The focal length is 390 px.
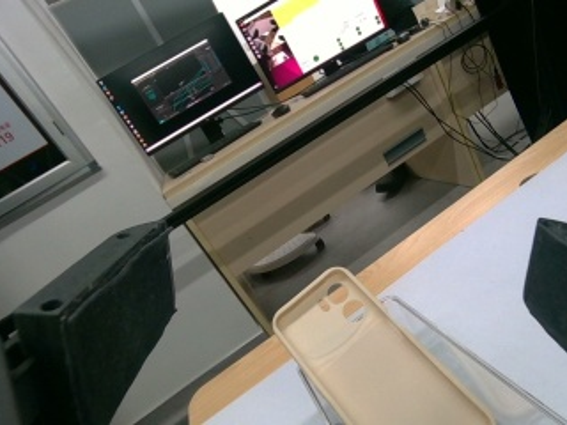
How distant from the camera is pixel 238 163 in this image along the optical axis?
1406 mm

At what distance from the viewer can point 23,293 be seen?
131.2 cm

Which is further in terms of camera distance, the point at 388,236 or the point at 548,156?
the point at 388,236

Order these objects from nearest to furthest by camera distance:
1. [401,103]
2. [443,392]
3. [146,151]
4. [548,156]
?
[443,392]
[548,156]
[401,103]
[146,151]

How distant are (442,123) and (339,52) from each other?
0.577 meters

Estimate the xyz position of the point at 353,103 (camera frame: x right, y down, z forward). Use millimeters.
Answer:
(213, -330, 1150)

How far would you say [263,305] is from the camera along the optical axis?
74.45 inches

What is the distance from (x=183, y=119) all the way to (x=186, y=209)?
760 mm

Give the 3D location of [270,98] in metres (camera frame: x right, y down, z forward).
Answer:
(-0.061, -0.553, 1.865)

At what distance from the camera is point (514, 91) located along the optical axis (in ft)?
4.482

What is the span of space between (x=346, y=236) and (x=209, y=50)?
43.65 inches

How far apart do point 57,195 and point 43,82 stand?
1.136 feet

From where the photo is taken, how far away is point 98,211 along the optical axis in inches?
51.64

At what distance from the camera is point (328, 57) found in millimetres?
1771

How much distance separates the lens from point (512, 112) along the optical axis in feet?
5.508

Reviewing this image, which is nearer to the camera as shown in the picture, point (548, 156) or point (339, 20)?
point (548, 156)

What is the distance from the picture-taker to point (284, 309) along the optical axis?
327mm

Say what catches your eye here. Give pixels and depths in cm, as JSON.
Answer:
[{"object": "case", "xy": [374, 353], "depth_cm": 29.5}]
